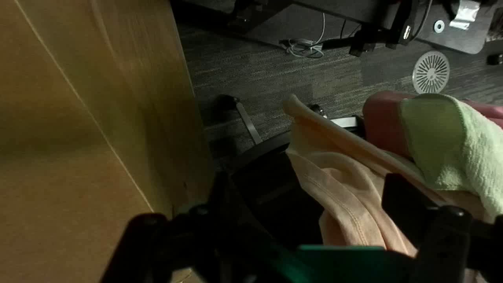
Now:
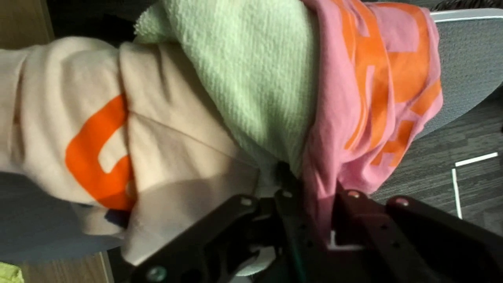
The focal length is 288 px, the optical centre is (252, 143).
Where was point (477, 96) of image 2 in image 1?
out of view
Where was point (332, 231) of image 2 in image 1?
on the gripper
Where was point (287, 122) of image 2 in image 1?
out of view
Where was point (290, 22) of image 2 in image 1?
out of view
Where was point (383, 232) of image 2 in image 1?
on the gripper
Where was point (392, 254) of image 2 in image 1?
on the gripper
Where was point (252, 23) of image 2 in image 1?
out of view
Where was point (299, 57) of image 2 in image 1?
out of view
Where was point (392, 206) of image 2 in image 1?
on the gripper
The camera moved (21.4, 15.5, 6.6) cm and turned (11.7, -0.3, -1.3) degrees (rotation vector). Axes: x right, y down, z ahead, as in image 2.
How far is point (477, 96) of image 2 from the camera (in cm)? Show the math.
Match in image 1: out of view, so can't triangulate
Estimated depth ≈ 25.0 cm
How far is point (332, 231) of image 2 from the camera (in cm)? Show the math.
Match in image 1: it moves with the camera, so can't triangulate
Estimated depth ≈ 13.3 cm
